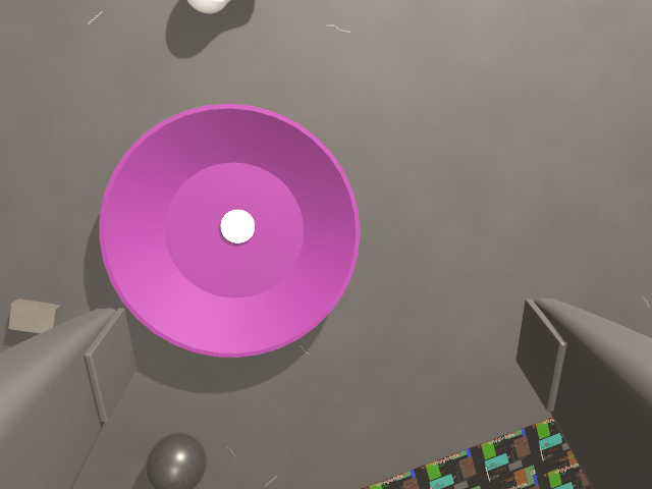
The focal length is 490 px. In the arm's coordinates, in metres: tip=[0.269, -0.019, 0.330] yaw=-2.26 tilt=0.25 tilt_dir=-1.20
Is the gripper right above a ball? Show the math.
Ball: pixel (176, 463)
Spot straight below the gripper: (280, 212)
Gap right in the picture ~ -0.079 m
Gap up in the picture ~ -0.166 m
Picture right, in the arm's axes = (cos(yaw), sin(yaw)) = (cos(-2.26), sin(-2.26)) = (-0.636, -0.772)
Picture up, in the arm's axes = (-sin(yaw), cos(yaw)) = (0.772, -0.636)
Move = gap right * picture right + gap up * picture up = -0.079 * (-0.636, -0.772) + (-0.166) * (0.772, -0.636) = (-0.078, 0.167) m
New position = tip + move = (0.269, -0.019) + (-0.078, 0.167) = (0.191, 0.148) m
Length of the move = sqrt((-0.078)**2 + 0.167**2) = 0.184 m
Lined up (within 0.02 m)? 0.184 >= 0.02, so no
